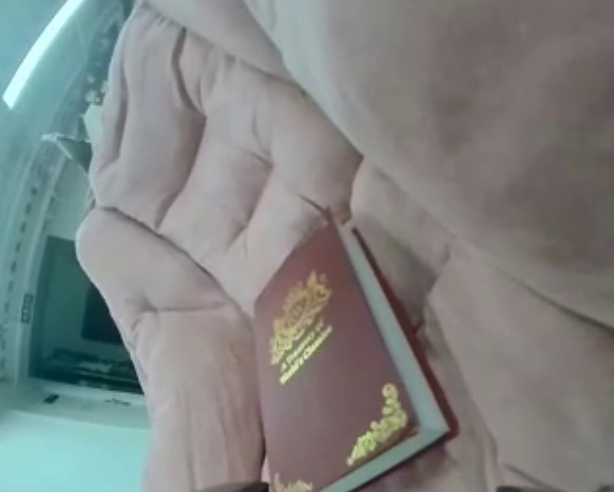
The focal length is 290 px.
Less than 3.6 cm from the camera: is that where point (x=523, y=453) is? Return JSON. Answer: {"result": false}
depth from camera for point (x=131, y=198)
Use centimeters. Return JSON. Answer: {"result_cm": 51.5}
What's the distance to point (x=279, y=379) from the camera position in centimeters? Return JSON. Answer: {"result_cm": 24.9}
In this image, is point (x=127, y=385) over 100 cm away from the camera? Return JSON. Answer: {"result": true}
What's the spatial distance between point (x=396, y=268) and point (x=127, y=385) in centimeters? Return JSON. Answer: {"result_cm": 419.9}
